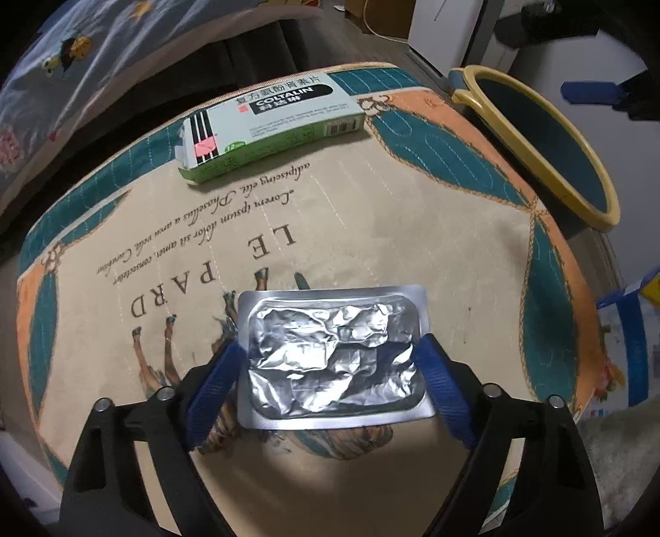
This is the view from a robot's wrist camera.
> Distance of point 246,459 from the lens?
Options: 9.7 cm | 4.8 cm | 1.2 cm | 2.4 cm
9.7 cm
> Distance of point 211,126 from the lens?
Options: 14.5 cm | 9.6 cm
14.5 cm
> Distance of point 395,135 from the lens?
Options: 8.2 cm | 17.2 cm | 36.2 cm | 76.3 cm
17.2 cm
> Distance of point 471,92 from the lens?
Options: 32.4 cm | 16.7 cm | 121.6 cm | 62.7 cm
16.7 cm
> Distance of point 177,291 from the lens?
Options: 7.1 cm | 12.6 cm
12.6 cm
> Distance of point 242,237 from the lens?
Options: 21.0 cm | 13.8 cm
13.8 cm
